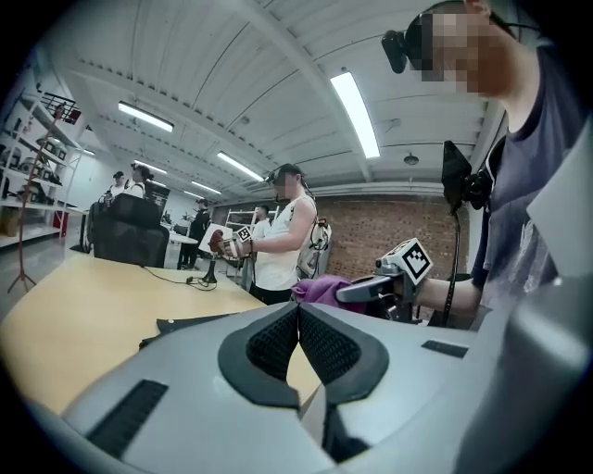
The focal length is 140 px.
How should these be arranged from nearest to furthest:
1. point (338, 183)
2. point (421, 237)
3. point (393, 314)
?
point (393, 314), point (421, 237), point (338, 183)

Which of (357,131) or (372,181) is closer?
(357,131)

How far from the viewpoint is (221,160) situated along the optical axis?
327.6 cm

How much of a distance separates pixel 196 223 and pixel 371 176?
12.880 feet

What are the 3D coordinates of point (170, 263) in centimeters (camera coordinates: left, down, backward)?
(292.0, 63.4, -256.3)

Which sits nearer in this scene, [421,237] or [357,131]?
[357,131]

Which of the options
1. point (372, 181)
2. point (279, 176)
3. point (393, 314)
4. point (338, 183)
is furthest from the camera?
point (338, 183)

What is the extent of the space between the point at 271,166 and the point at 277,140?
799 millimetres

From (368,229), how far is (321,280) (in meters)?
2.826

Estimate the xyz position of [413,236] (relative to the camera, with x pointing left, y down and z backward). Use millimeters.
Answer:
(-2157, 9, -2158)

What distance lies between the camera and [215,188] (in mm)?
4858

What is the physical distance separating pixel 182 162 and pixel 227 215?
2405 millimetres

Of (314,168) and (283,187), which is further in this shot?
(314,168)

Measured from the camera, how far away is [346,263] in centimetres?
281.9

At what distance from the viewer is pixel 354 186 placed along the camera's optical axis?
2.679 meters

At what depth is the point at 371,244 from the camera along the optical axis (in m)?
2.606

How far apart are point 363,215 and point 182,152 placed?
492.9cm

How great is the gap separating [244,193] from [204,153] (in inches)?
81.83

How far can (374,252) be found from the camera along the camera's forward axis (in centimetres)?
253.3

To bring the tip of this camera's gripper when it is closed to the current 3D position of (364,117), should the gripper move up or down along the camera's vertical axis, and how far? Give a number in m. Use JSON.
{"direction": "up", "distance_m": 1.295}

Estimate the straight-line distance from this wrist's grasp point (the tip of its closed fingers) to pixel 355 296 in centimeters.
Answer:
16.0

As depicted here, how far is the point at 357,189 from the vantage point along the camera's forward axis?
2676 millimetres

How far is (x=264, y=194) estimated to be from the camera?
4582mm

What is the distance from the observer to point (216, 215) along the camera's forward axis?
521.9cm

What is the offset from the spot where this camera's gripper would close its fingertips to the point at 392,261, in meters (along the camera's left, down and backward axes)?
(-0.170, -0.006, -0.121)

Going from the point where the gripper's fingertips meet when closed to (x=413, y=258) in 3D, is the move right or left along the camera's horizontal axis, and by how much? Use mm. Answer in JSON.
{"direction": "right", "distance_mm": 200}

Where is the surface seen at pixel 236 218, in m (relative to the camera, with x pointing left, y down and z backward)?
(2.169, -0.650, -4.771)
